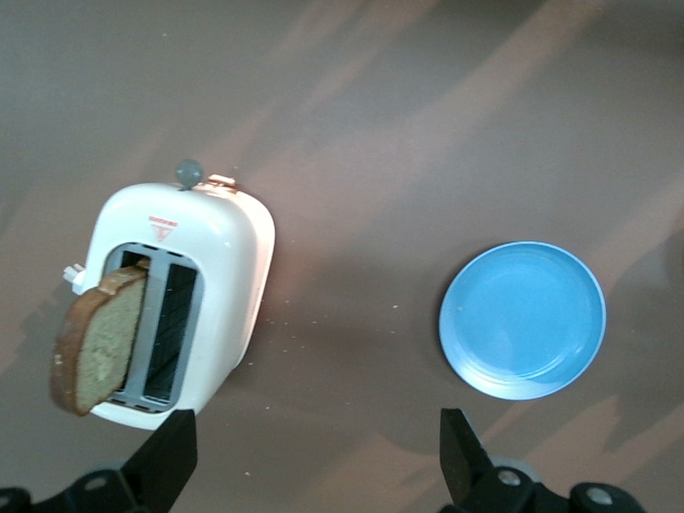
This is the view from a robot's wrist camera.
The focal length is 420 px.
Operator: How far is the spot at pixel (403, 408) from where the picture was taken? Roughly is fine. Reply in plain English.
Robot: I'd say 546 millimeters.
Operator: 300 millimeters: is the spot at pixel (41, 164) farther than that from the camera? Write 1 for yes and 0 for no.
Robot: 1
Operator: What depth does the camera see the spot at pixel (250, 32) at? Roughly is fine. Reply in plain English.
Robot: I'd estimate 476 millimeters.
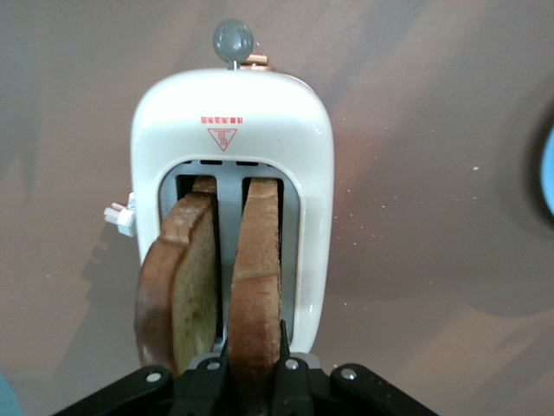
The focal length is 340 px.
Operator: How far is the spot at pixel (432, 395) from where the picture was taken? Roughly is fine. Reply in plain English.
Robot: I'd say 471 millimeters.
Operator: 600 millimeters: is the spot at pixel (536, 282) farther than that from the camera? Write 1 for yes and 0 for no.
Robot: 0
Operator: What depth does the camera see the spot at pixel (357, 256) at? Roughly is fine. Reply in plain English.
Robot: I'd estimate 399 millimeters.
